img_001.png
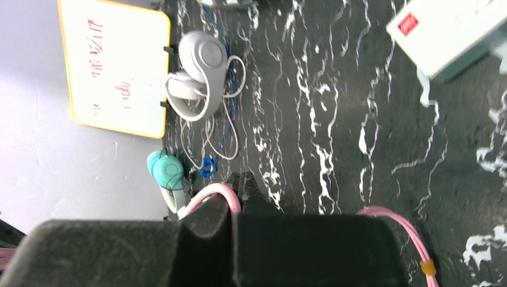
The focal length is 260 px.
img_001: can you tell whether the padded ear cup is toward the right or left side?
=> left
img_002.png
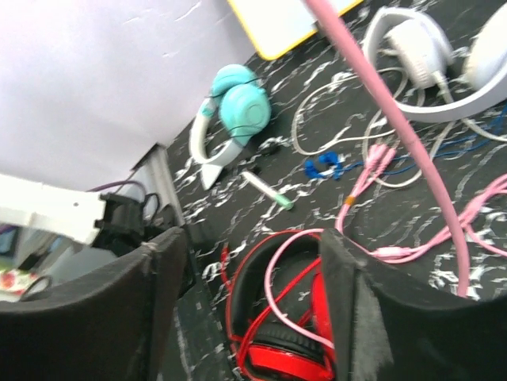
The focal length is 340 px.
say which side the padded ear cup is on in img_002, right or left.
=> right
